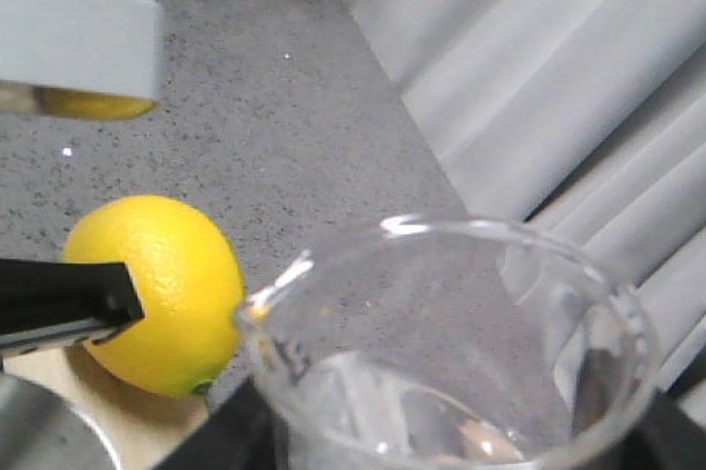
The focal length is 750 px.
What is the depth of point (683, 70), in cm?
60.1
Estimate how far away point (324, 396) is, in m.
0.116
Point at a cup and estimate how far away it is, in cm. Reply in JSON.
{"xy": [455, 370], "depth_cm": 12.4}
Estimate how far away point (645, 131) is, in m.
0.613
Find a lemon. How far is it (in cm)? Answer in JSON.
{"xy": [178, 255], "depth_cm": 29.3}
